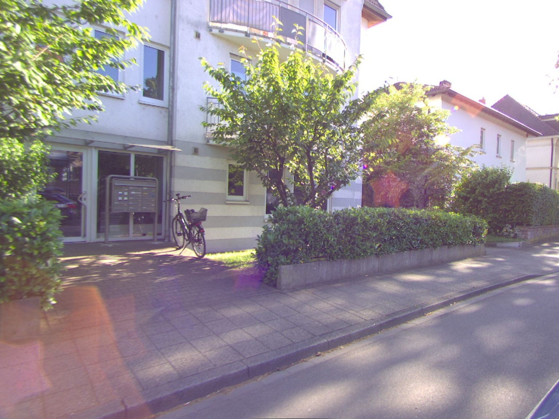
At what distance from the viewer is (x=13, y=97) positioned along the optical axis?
13.8ft

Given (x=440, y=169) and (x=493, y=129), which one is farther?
(x=493, y=129)

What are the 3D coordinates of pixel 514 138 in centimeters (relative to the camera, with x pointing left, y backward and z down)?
(-1698, -2434, -495)

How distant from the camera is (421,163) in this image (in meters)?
15.9

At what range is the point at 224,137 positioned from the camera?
791 cm

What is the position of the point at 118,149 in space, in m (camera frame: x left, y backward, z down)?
(3.80, -8.37, -1.35)

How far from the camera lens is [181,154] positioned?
868 centimetres

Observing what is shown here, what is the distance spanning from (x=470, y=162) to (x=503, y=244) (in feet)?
17.6

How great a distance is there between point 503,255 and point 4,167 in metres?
12.0

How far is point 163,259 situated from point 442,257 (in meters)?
6.47

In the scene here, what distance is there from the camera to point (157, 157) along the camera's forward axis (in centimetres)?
966

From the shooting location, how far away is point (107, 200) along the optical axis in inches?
305

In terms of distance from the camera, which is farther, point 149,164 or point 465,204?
point 465,204

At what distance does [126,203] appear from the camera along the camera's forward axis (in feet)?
26.1

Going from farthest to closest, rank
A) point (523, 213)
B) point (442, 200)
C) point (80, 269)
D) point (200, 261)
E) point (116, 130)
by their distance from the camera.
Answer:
point (442, 200) > point (523, 213) > point (116, 130) > point (200, 261) > point (80, 269)

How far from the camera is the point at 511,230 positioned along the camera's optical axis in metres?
13.1

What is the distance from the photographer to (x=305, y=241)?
5.61m

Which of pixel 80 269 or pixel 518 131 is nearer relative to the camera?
pixel 80 269

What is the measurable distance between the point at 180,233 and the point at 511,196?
12516mm

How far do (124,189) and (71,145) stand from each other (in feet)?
4.70

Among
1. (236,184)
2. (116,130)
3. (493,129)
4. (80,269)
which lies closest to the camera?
(80,269)

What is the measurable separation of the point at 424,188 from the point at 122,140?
51.5ft

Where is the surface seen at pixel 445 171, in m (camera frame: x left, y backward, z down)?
(-7.63, -15.60, -1.69)
